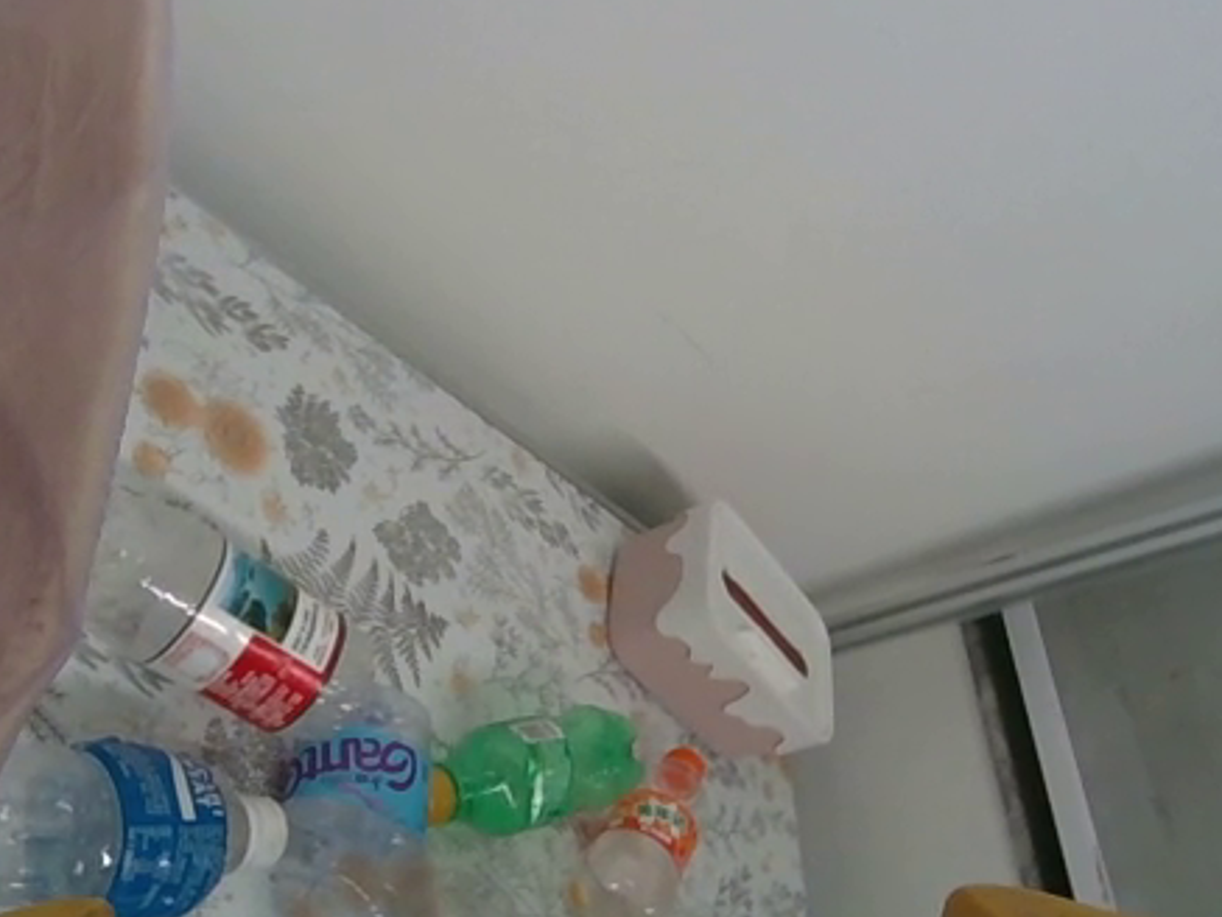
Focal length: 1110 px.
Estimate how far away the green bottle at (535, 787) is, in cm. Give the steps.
Actual span ≈ 5.7 cm
Edges: (521, 720), (543, 824)
Span in pixels = √((543 − 521)² + (824 − 720)²) = 106 px
Depth = focal length × actual span ÷ span in pixels = 1110 × 5.7 ÷ 106 = 59.7 cm
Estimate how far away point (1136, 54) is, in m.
0.577
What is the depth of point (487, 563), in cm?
71.0
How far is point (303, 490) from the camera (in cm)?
59.5
